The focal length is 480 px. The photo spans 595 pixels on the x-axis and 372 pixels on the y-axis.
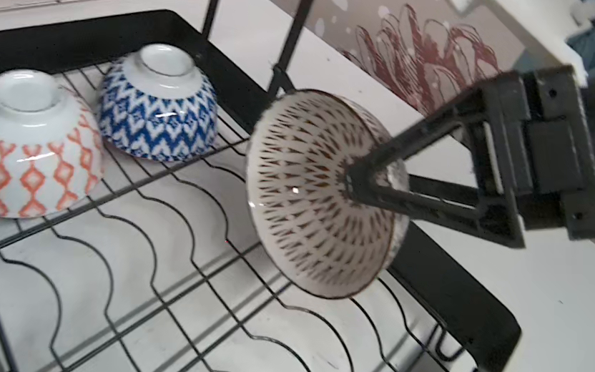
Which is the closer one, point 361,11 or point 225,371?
point 225,371

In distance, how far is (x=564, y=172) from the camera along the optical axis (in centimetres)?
20.7

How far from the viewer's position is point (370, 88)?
67.5 centimetres

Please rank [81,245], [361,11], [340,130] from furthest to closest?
[361,11] → [81,245] → [340,130]

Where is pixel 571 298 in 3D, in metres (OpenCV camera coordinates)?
(0.257, 0.097, 0.520)

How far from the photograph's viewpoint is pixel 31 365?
0.272m

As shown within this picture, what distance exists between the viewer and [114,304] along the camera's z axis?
0.304 m

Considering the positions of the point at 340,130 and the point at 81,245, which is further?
the point at 81,245

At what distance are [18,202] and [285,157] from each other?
18.1cm

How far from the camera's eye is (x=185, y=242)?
0.351 metres

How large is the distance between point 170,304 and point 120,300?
3.2 centimetres

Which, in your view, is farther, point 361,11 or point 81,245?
point 361,11

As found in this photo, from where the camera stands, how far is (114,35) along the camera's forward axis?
433mm

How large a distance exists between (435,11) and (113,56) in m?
0.458

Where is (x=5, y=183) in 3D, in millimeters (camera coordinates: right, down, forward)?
(-192, -1, 293)

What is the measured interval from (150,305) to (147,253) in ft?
0.124

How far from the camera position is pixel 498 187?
0.215 meters

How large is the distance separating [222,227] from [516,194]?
0.220m

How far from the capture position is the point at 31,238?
1.028 ft

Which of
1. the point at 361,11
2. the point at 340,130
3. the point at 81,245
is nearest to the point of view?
the point at 340,130

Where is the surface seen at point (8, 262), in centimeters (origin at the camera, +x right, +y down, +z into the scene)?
(-19.0, 4.7, 29.8)

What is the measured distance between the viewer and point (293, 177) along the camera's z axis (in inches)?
12.60

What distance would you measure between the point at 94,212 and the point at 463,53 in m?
0.544
